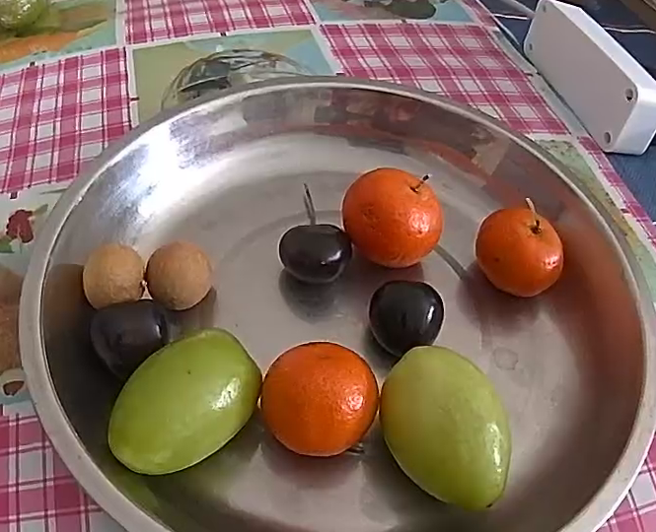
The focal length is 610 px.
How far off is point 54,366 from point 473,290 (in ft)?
0.556

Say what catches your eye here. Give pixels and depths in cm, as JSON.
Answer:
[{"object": "round metal plate", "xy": [561, 501], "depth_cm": 17.5}, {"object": "white box", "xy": [596, 73], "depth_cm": 33.4}]

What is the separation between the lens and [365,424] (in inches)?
7.22

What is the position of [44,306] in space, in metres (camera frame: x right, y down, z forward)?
(-0.098, 0.012, 0.194)

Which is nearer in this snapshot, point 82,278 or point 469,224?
point 82,278

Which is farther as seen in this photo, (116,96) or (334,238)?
(116,96)

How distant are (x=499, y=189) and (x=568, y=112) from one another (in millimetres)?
126

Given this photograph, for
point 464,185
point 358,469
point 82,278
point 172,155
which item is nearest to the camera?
point 358,469

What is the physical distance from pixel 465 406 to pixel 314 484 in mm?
57

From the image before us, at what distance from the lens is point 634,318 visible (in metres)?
0.214

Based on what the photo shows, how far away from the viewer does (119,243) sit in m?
0.218

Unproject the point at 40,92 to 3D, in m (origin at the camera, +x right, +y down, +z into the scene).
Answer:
(-0.168, -0.114, 0.331)

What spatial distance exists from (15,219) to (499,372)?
227 mm

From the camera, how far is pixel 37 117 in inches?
12.41

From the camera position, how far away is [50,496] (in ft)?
0.588

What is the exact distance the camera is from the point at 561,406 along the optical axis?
21.8 centimetres

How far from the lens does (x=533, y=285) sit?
237 millimetres

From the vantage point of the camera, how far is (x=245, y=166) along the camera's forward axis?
0.931ft
